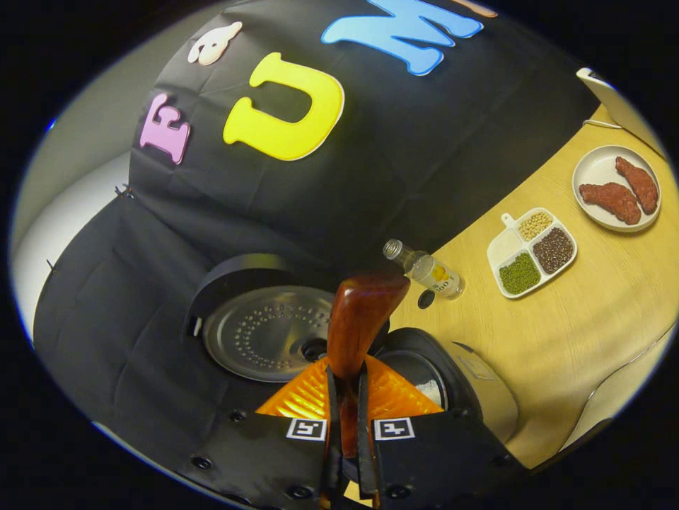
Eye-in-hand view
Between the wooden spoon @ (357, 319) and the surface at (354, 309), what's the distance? 0.2 inches
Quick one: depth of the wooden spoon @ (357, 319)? 3.5 inches
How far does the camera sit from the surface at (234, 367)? 9.2 inches
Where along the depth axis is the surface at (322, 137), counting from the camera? 18.8 inches
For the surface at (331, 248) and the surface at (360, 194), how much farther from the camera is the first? 5.5 inches
